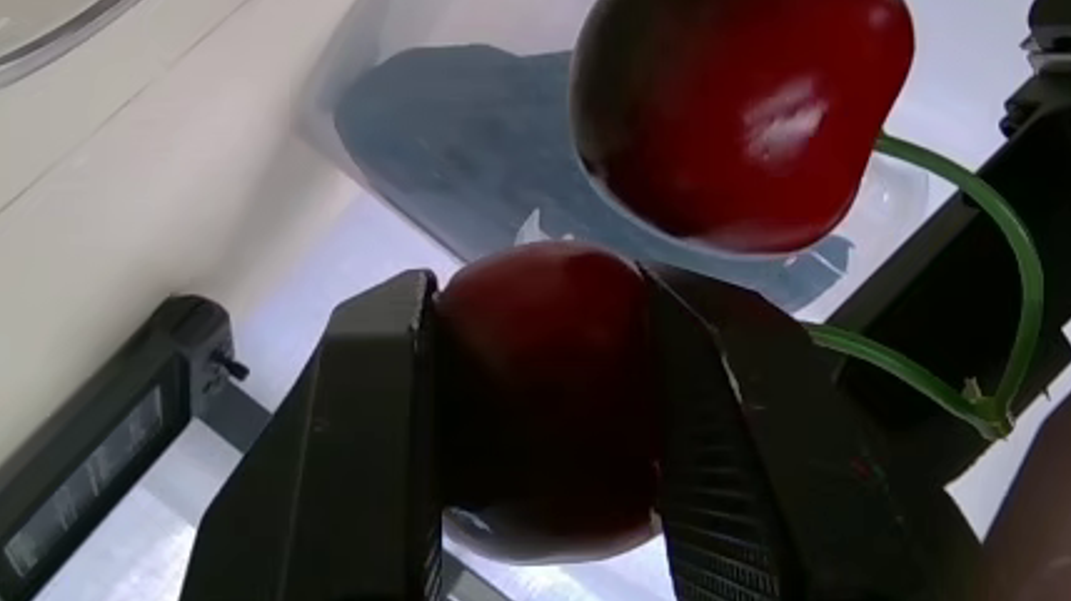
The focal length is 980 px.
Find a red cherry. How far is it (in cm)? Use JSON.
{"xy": [740, 66], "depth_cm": 8.7}
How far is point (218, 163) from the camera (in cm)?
41.5
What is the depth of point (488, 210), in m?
0.436
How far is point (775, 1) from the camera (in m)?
0.088
